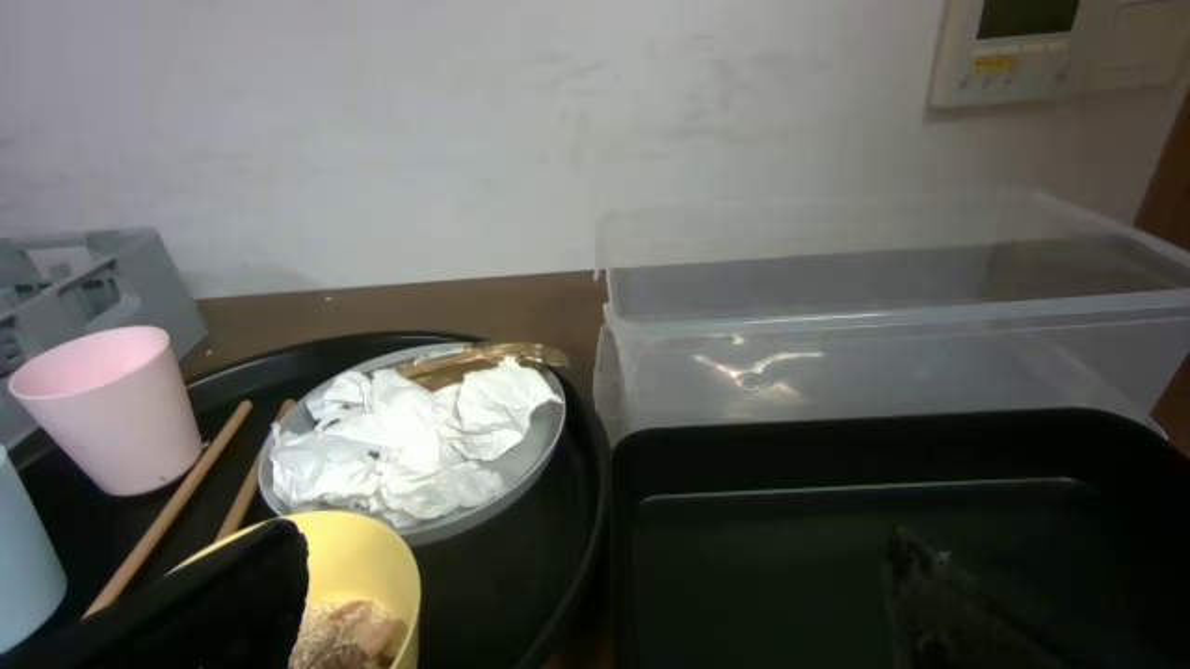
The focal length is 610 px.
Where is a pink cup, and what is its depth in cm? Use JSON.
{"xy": [108, 404], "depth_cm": 32.6}
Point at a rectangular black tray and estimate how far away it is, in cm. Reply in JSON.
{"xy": [839, 539], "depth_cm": 30.0}
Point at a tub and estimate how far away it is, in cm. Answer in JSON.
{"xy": [893, 335], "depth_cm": 29.6}
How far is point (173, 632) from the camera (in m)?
0.066
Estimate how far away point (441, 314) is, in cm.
56.5
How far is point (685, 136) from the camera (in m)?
0.566
